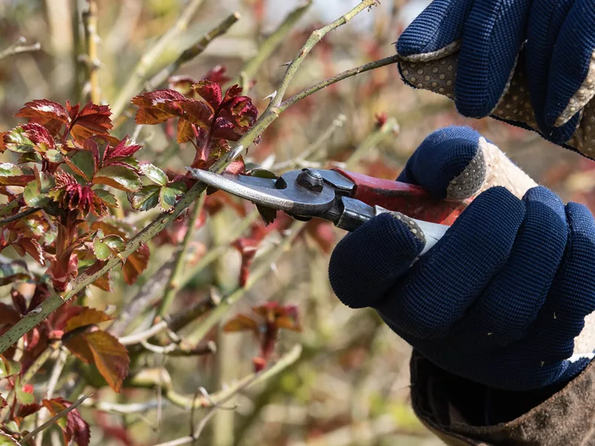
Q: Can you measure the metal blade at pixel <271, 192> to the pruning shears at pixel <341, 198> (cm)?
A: 4.3 cm
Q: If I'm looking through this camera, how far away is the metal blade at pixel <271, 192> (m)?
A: 0.534 m
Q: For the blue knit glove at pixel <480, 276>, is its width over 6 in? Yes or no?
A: no
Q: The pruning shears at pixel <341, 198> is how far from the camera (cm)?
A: 56.2 cm
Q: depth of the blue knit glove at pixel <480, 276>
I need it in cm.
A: 52.8 cm
